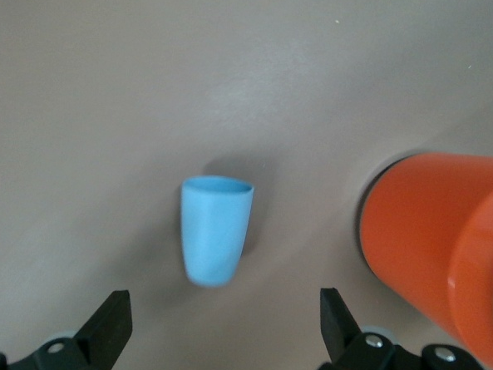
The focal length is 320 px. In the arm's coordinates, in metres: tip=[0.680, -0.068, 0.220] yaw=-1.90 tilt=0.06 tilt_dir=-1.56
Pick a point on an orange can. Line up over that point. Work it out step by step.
Orange can: at (436, 217)
Where the gripper would land: (225, 219)
Error right in the image ≈ 0.183 m
Error up in the image ≈ 0.012 m
Image right, in the arm's axes = (cos(yaw), sin(yaw)) = (cos(-1.90), sin(-1.90)) = (-0.323, -0.946)
Image up, in the arm's axes = (-sin(yaw), cos(yaw)) = (0.946, -0.323)
Move = error right * image right + error up * image up = 0.183 * (-0.323, -0.946) + 0.012 * (0.946, -0.323) = (-0.048, -0.177) m
New position = tip + move = (0.680, -0.068) + (-0.048, -0.177) = (0.632, -0.245) m
Length of the move = sqrt((-0.048)^2 + (-0.177)^2) = 0.183 m
Lined up already (within 0.02 m)? 0.183 >= 0.02, so no
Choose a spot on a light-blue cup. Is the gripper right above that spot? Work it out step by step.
Light-blue cup: at (216, 202)
Where the gripper would land: (225, 219)
Error right in the image ≈ -0.010 m
Error up in the image ≈ 0.019 m
Image right, in the arm's axes = (cos(yaw), sin(yaw)) = (cos(-1.90), sin(-1.90)) = (-0.323, -0.946)
Image up, in the arm's axes = (-sin(yaw), cos(yaw)) = (0.946, -0.323)
Move = error right * image right + error up * image up = -0.010 * (-0.323, -0.946) + 0.019 * (0.946, -0.323) = (0.021, 0.003) m
New position = tip + move = (0.680, -0.068) + (0.021, 0.003) = (0.701, -0.065) m
Length of the move = sqrt(0.021^2 + 0.003^2) = 0.021 m
Lined up (within 0.02 m)? 0.021 >= 0.02, so no
